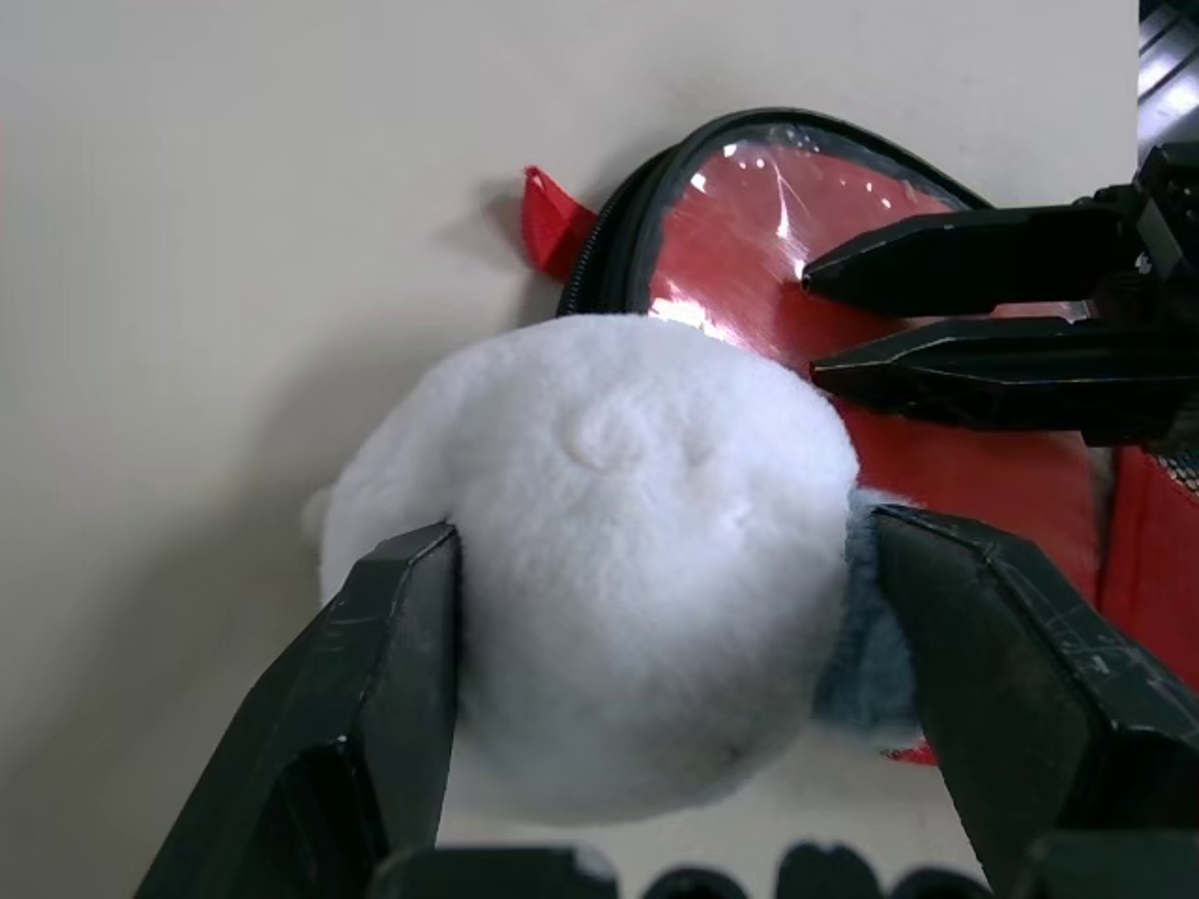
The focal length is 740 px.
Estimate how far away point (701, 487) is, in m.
0.09
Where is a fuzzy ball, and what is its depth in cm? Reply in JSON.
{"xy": [619, 545], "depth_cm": 8.4}
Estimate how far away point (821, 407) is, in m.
0.11
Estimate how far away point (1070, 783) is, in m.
0.06
